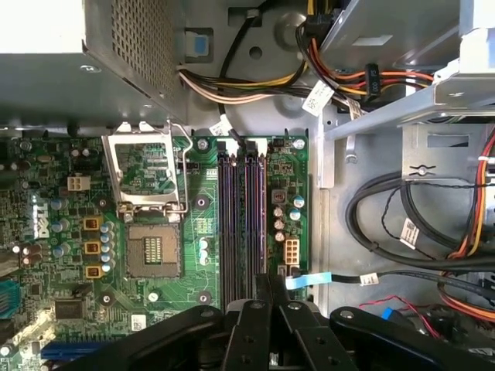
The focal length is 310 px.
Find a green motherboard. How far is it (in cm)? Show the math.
Pixel: (98, 276)
Edges: (10, 254), (307, 251)
Span in pixels = √((307 − 10)² + (254 − 251)²) = 297 px
Actual span ≈ 22.5 cm
Distance from the camera = focal length × actual span / span in pixels = 310 × 22.5 / 297 = 23.5 cm
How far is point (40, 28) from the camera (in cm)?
8.4
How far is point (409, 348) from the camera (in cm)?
8.6
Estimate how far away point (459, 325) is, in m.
0.219
